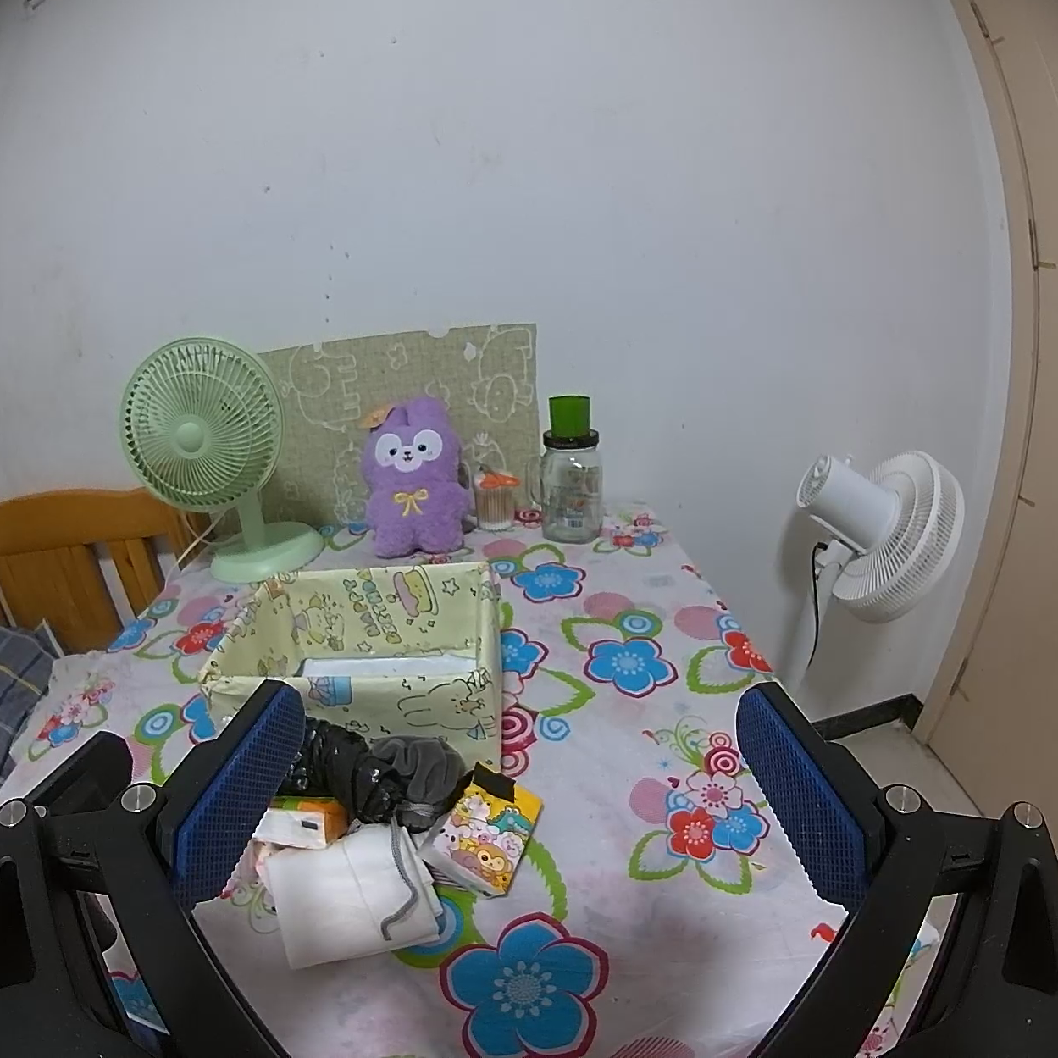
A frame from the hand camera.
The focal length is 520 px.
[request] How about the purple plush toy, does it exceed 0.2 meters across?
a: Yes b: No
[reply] b
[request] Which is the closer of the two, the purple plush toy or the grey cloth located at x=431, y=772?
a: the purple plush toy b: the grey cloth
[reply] b
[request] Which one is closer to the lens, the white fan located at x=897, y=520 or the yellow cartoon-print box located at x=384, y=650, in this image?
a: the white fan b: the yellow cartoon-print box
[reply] b
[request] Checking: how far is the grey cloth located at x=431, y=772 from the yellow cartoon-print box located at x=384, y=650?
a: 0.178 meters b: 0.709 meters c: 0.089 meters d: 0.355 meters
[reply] a
